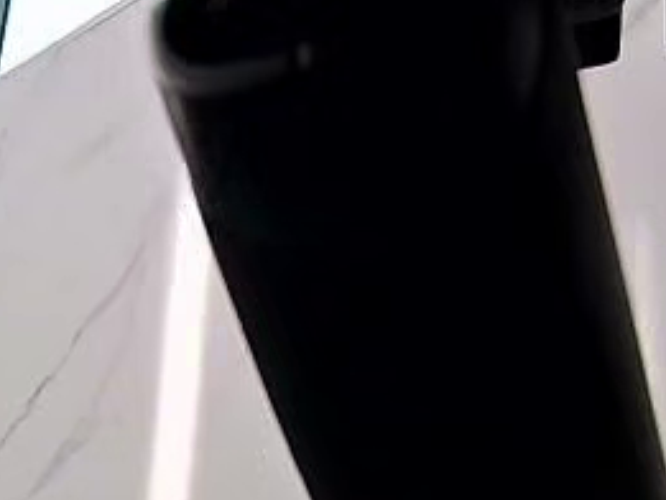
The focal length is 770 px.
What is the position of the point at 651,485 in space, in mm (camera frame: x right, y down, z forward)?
(23, 17, 52)

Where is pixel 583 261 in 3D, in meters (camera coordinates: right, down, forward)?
(0.015, 0.001, 0.047)

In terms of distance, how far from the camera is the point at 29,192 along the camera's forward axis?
683 millimetres

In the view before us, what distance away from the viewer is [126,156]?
59.8cm

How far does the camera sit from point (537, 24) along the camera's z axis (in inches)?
1.76

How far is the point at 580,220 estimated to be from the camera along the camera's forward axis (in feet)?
0.154

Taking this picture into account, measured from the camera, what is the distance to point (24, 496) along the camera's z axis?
56.0 cm

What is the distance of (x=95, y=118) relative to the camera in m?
0.643

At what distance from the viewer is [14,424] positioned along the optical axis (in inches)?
23.42

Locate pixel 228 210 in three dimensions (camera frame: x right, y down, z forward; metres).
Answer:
(-0.006, -0.002, 0.049)

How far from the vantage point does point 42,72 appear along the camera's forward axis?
72.5 centimetres

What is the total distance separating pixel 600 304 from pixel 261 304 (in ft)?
0.071

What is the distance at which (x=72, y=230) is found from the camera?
0.620m
